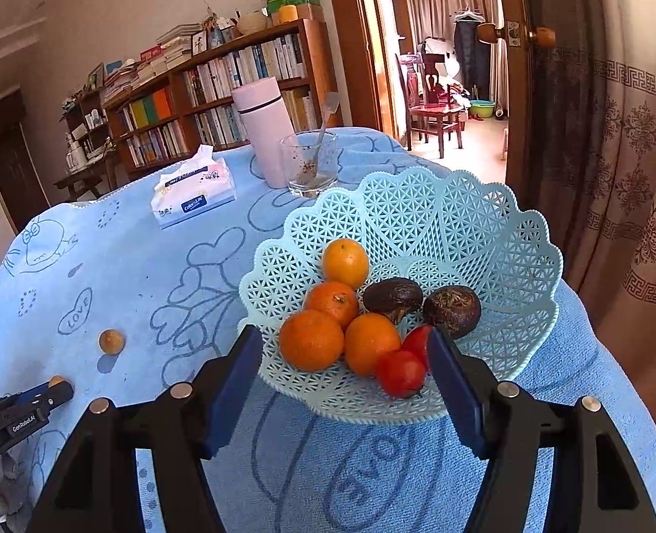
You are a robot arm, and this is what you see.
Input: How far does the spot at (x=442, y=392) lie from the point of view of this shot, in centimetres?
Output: That's 9.1 centimetres.
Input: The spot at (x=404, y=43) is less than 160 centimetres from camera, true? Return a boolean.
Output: False
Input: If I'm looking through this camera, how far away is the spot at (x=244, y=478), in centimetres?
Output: It's about 14.6 centimetres away.
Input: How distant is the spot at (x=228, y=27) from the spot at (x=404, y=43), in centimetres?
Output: Estimated: 330.2 centimetres.
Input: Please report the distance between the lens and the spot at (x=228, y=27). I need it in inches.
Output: Close to 40.7 inches.
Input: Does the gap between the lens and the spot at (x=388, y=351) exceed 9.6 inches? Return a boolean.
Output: False
